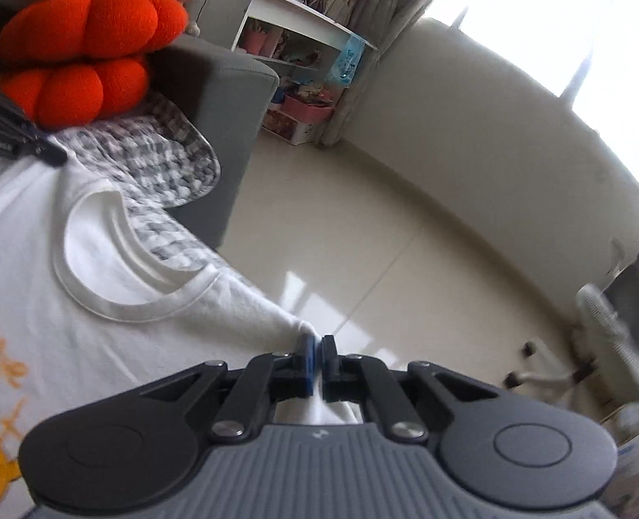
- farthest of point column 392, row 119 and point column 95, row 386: point column 392, row 119
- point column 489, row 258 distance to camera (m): 1.62
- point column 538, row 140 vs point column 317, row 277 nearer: point column 317, row 277
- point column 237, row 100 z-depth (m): 0.49
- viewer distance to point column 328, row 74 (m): 1.30
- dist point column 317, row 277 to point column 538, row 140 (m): 1.42
